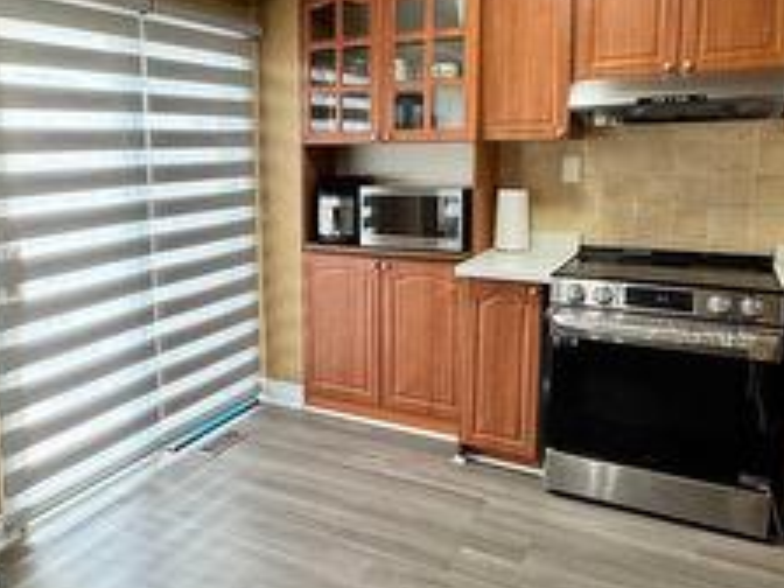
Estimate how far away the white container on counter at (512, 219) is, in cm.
338.0
